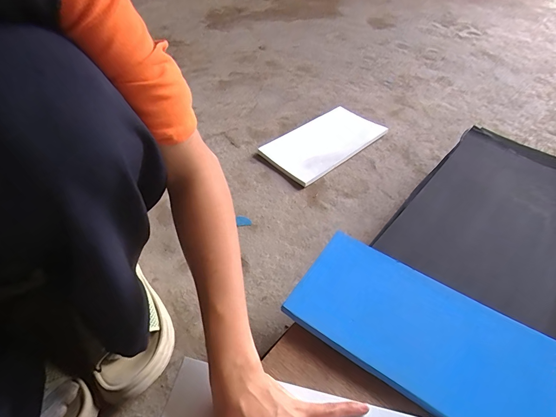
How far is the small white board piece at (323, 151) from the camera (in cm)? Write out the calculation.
Edges: (257, 152), (388, 129)
Physical span: about 31.1 cm
Span in the image = sqrt((388 - 257)^2 + (152 - 129)^2) = 133 px
Focal length: about 320 px
Distance from the camera = focal length * physical span / span in the image = 320 * 31.1 / 133 = 74.8 cm
